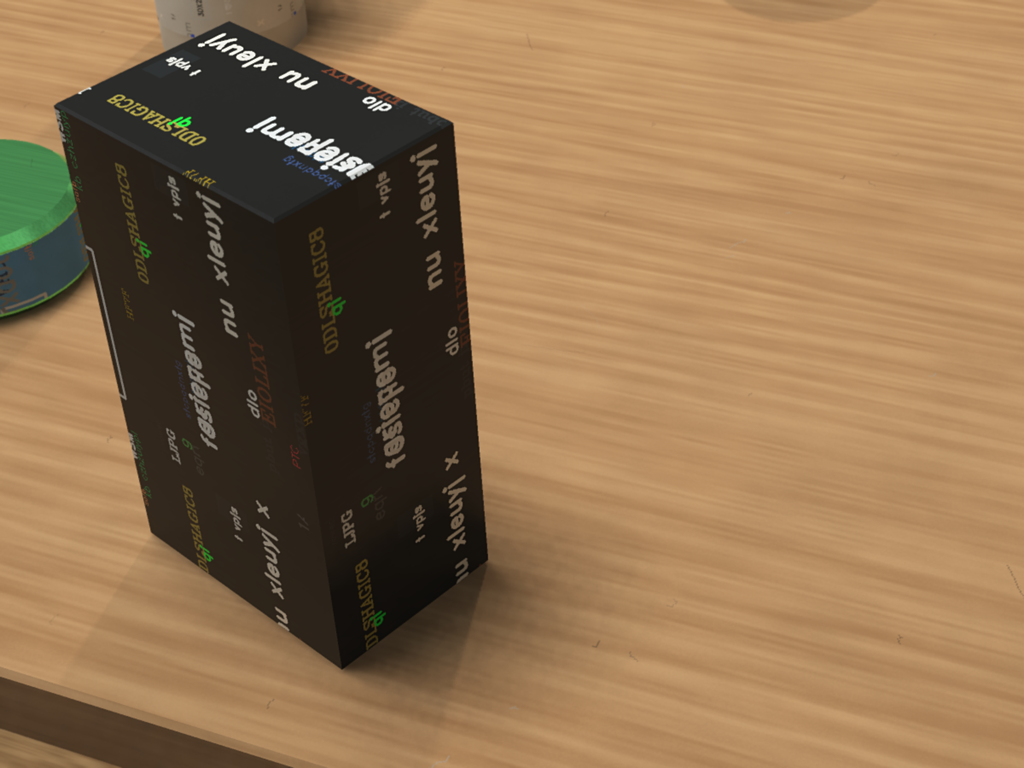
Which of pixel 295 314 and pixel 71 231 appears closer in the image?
pixel 295 314

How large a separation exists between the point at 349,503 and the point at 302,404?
0.044 metres

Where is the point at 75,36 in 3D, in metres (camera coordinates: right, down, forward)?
(-0.206, -0.164, 0.893)

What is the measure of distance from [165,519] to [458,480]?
0.101 m

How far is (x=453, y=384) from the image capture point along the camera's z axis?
1.784 ft

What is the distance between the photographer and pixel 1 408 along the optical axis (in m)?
0.670

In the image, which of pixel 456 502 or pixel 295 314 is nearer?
pixel 295 314

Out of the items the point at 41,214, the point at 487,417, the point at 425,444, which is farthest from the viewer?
the point at 41,214

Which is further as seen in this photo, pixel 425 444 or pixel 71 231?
pixel 71 231

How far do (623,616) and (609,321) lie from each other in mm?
152

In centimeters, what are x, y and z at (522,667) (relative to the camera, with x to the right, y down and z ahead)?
(0.3, 8.4, 55.9)

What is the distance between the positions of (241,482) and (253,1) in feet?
1.182

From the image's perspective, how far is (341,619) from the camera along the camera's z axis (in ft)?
1.805

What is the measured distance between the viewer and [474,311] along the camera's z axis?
0.702 meters

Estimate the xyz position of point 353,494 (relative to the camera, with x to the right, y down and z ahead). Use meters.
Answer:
(-0.044, 0.031, 0.530)

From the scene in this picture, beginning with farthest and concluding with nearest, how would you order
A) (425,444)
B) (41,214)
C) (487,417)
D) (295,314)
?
(41,214) > (487,417) > (425,444) > (295,314)

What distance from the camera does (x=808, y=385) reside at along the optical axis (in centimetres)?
65.7

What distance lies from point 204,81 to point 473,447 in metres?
0.133

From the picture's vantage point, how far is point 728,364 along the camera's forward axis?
0.668m

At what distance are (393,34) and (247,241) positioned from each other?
1.382ft

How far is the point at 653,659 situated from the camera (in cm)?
55.9

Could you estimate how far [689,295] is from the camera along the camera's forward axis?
0.703 metres

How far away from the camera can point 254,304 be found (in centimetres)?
49.0
